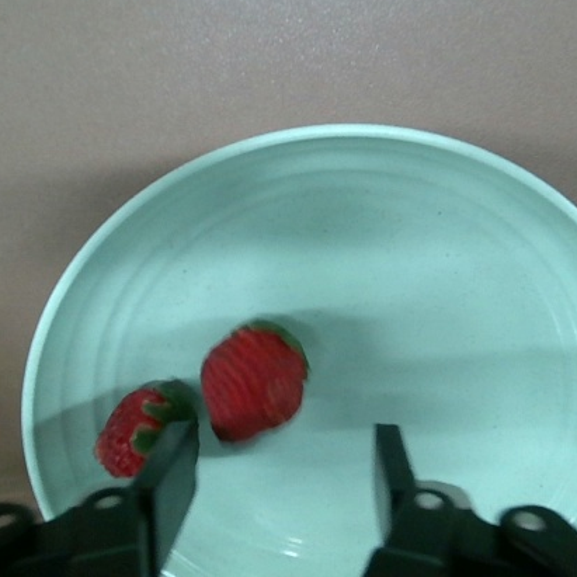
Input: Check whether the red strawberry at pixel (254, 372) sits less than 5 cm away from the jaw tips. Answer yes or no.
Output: Yes.
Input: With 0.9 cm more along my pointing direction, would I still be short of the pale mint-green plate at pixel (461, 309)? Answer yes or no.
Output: Yes.
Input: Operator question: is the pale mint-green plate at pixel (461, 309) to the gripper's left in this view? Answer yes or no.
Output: No.
